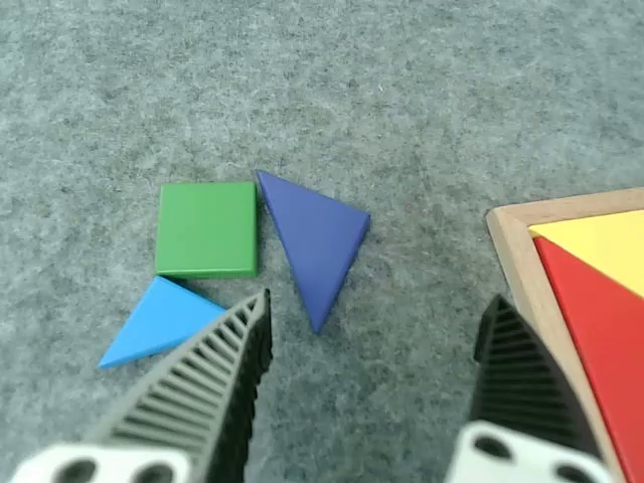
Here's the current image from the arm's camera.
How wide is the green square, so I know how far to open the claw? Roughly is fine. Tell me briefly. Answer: The green square: about 4 cm.
